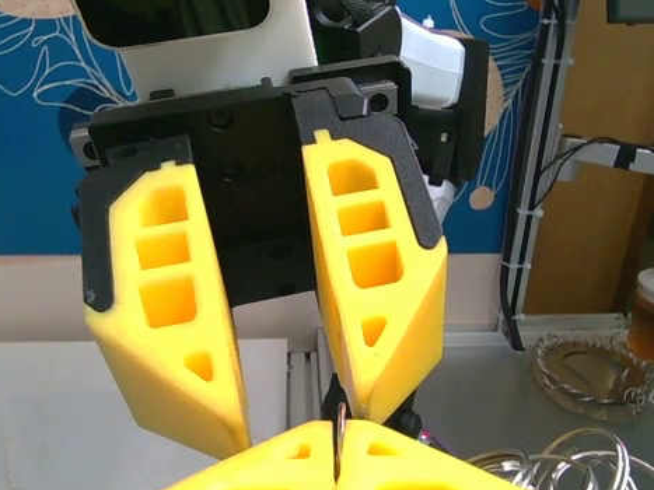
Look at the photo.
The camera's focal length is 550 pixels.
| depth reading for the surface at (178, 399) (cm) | 9.9 |
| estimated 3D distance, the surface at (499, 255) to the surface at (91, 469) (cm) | 61.1 |
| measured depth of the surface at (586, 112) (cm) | 95.5 |
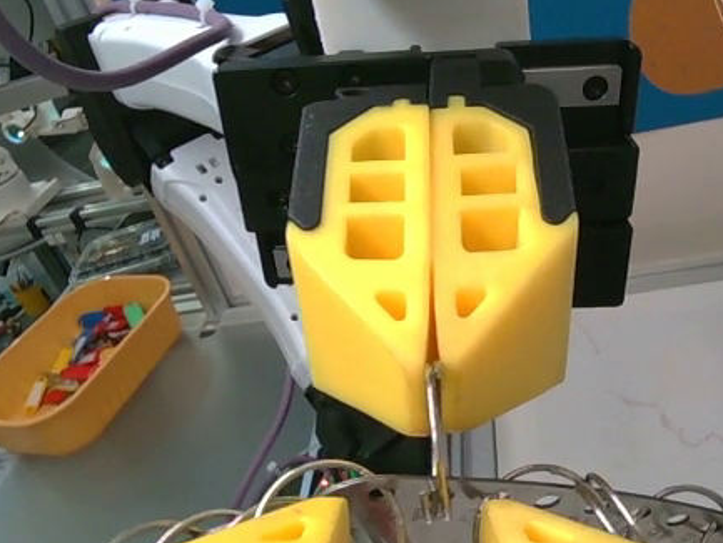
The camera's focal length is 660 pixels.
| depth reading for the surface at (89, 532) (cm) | 59.9 |
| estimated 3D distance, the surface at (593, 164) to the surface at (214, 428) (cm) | 57.9 |
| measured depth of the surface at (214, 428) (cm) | 66.7 |
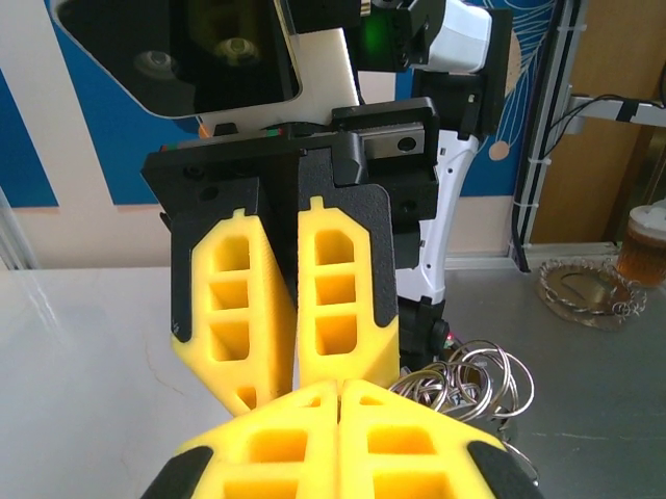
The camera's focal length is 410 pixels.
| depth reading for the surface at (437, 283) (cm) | 46.7 |
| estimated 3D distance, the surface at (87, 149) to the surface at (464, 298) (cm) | 72.9 |
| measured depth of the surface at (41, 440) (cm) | 50.7 |
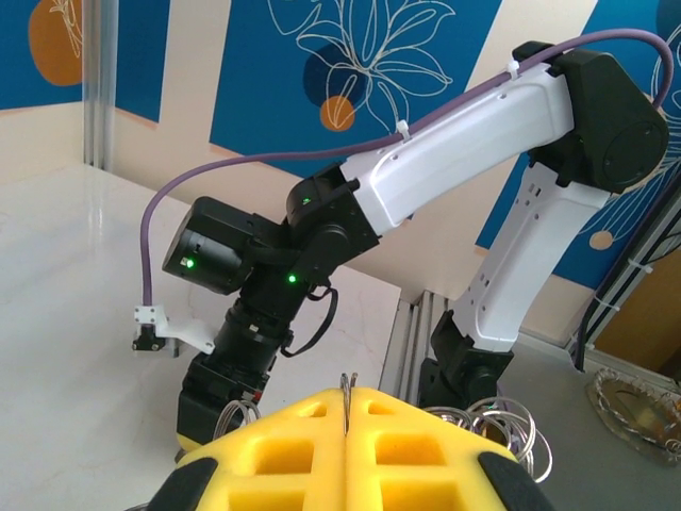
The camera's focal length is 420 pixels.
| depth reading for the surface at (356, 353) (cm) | 60.5 |
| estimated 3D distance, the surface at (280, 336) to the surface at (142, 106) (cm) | 66.1 |
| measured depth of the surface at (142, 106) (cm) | 81.6 |
